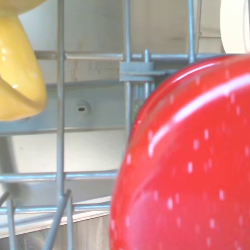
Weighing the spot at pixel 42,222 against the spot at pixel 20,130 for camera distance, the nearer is the spot at pixel 20,130.
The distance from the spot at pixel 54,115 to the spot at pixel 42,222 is 28.7 cm.
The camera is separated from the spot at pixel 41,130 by 19.7 cm.
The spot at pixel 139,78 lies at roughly 15.6 cm from the camera.
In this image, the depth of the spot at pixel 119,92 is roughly 19.2 cm.
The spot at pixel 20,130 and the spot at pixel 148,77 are 8.7 cm apart.
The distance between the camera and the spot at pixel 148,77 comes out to 15.7 cm.
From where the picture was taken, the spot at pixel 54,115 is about 19.3 cm away.
